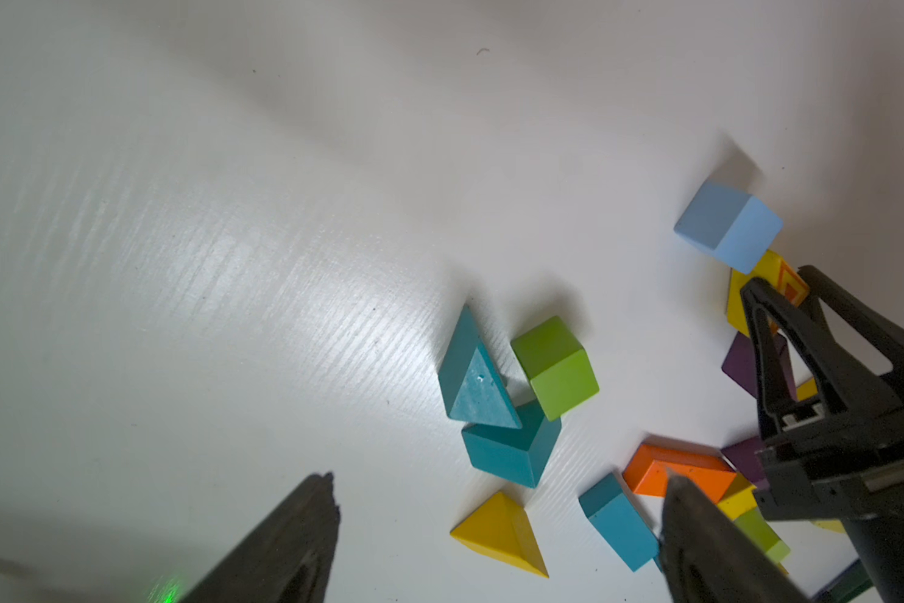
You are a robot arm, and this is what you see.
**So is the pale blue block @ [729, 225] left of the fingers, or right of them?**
Easy: right.

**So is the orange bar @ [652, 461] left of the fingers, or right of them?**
Easy: right.

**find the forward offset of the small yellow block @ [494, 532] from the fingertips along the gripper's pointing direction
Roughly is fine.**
About 9 cm, forward only.

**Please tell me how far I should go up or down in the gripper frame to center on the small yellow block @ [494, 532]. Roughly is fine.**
Move the gripper 15 cm down.

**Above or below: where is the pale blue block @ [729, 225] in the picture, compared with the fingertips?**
The pale blue block @ [729, 225] appears above the fingertips in the picture.

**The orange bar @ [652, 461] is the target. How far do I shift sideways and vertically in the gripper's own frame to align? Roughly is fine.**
Move 10 cm right and 14 cm down.

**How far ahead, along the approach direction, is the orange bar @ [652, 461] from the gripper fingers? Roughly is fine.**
Still 12 cm.

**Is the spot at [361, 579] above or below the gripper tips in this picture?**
In the picture, the spot at [361, 579] is below the gripper tips.

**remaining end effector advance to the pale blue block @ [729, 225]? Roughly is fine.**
12 cm more.

